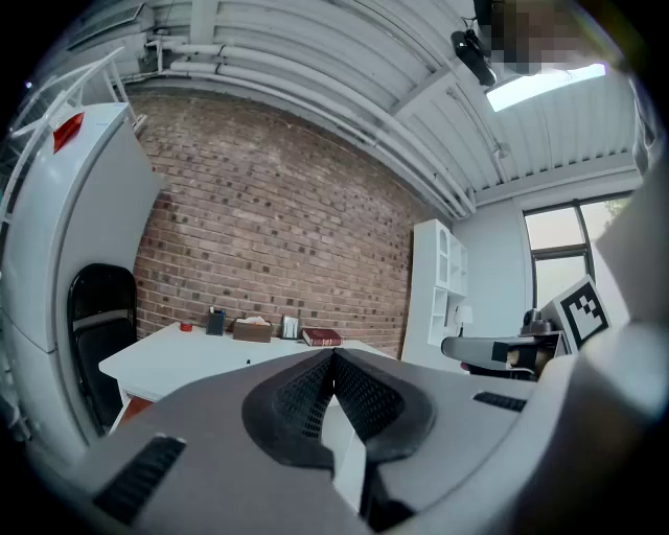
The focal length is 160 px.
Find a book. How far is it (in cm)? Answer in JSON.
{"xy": [321, 336], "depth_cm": 93.0}
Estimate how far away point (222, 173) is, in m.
0.828
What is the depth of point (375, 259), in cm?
137.3
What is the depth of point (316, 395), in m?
0.080
